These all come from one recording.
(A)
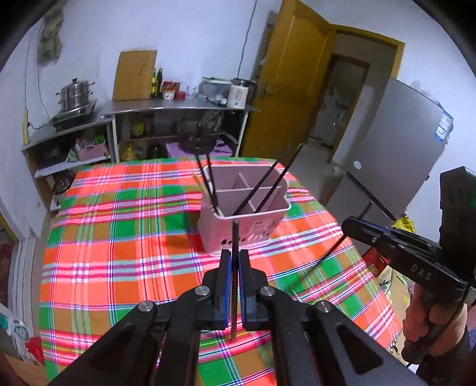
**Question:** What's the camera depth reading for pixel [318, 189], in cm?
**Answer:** 212.4 centimetres

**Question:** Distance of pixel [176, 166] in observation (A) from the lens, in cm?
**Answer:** 54.7 centimetres

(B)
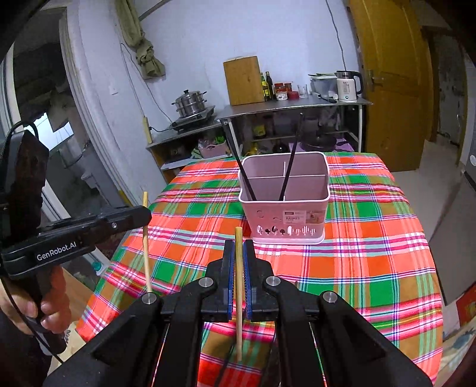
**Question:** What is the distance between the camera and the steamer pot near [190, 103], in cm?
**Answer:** 131.0 centimetres

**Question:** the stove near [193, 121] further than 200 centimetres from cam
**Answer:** no

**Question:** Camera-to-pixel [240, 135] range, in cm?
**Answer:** 158.0 centimetres

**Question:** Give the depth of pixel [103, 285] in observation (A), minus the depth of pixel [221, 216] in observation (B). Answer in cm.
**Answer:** -19.7 centimetres

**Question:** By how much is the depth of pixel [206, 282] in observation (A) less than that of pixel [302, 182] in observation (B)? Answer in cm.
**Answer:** 20.5 centimetres

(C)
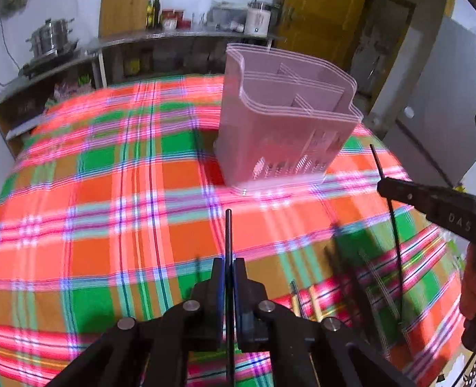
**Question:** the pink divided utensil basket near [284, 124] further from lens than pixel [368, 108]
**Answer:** no

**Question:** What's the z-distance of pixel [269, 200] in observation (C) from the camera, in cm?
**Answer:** 24.6 centimetres

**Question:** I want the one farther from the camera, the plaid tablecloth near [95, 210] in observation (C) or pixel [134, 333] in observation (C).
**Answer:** the plaid tablecloth near [95, 210] in observation (C)

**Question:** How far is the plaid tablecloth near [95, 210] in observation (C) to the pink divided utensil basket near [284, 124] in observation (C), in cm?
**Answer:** 21.5 centimetres

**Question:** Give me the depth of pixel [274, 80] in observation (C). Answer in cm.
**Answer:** 18.9 centimetres

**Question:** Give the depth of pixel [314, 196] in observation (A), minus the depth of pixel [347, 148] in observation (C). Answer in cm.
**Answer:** 162.7 centimetres

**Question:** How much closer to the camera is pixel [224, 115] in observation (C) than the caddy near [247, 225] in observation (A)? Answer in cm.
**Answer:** 8.5 centimetres

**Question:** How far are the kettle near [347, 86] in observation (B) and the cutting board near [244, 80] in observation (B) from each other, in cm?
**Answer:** 87.8 centimetres

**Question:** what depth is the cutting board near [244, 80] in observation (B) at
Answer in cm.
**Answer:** 137.2 centimetres

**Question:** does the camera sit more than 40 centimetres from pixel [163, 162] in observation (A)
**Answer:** yes

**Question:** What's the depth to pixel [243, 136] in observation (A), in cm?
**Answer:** 165.9 centimetres

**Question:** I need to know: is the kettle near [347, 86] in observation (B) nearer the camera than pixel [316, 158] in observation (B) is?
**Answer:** no

